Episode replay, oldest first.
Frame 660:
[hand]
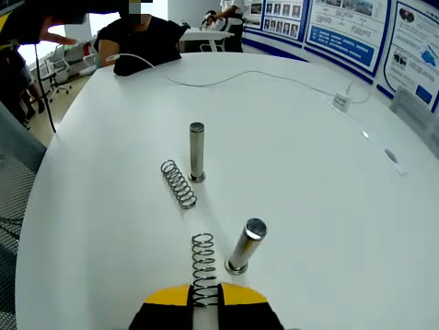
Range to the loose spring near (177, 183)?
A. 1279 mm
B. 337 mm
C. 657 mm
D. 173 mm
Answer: D
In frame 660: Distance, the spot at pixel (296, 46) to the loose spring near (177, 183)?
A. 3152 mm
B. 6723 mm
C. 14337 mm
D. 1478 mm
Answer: A
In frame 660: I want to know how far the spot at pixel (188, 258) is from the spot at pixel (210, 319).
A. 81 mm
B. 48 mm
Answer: B
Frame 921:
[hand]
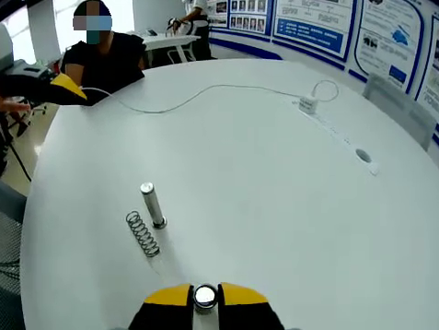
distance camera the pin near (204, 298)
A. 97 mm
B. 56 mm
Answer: A
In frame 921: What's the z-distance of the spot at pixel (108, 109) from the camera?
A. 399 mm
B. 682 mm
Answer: A
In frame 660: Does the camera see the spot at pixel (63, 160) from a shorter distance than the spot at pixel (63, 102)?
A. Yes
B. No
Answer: A
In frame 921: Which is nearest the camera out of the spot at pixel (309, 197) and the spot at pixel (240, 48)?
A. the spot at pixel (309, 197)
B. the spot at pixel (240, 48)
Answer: A
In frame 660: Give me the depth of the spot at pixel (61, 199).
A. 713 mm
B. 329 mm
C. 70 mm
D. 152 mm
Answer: D
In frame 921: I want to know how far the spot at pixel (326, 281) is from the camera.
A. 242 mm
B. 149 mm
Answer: B
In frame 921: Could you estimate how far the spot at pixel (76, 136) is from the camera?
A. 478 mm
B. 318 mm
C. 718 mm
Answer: B
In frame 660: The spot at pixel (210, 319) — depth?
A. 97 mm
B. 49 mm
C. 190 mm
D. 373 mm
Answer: A
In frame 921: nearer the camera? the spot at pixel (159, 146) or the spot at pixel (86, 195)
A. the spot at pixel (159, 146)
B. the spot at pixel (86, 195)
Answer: B
